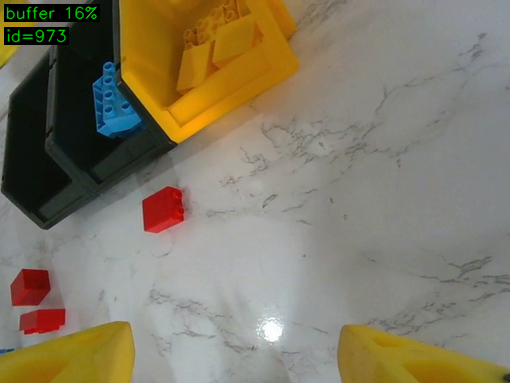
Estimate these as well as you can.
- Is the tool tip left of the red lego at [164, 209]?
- no
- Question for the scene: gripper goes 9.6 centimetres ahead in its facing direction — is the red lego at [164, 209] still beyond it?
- yes
